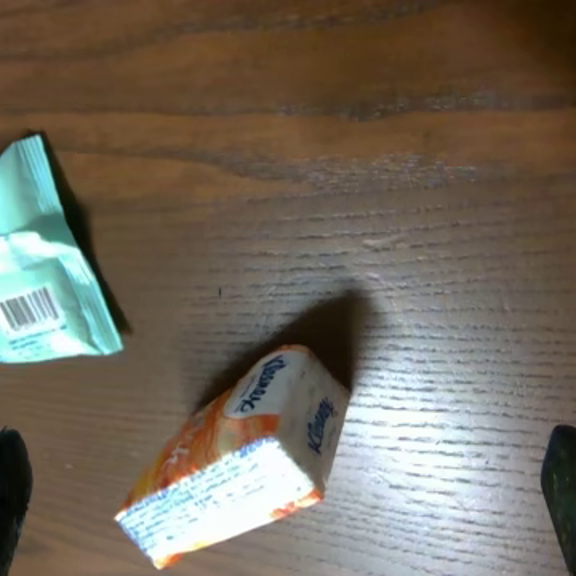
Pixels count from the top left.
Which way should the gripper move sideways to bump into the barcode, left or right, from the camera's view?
Left

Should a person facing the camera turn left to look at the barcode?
No

